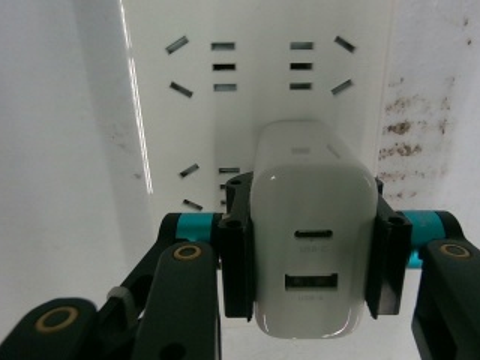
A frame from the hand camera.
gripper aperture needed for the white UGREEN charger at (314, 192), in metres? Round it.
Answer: ~0.03m
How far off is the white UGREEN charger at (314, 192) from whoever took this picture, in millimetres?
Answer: ~76mm
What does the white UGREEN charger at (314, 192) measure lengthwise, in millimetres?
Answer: ~67mm
